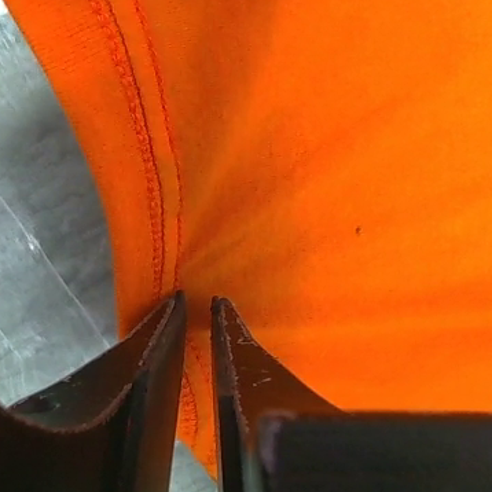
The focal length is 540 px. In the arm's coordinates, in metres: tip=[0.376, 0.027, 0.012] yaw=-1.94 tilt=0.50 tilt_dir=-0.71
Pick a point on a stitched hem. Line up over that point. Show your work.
Stitched hem: at (151, 173)
Spot straight below the gripper: (194, 306)
Offset right in the image: about -0.011 m
Offset up in the image: about 0.040 m
Image right, in the arm's axes = (cos(yaw), sin(yaw)) = (cos(-1.94), sin(-1.94)) = (-0.361, -0.933)
Image up, in the arm's axes = (-sin(yaw), cos(yaw)) = (0.933, -0.361)
Move = offset right * image right + offset up * image up = -0.011 * (-0.361, -0.933) + 0.040 * (0.933, -0.361) = (0.041, -0.004) m
Target = tip + move = (0.376, 0.027) + (0.041, -0.004) = (0.417, 0.023) m
Distance to move = sqrt(0.041^2 + (-0.004)^2) = 0.041 m
Lined up already (within 0.02 m)? 0.041 >= 0.02, so no
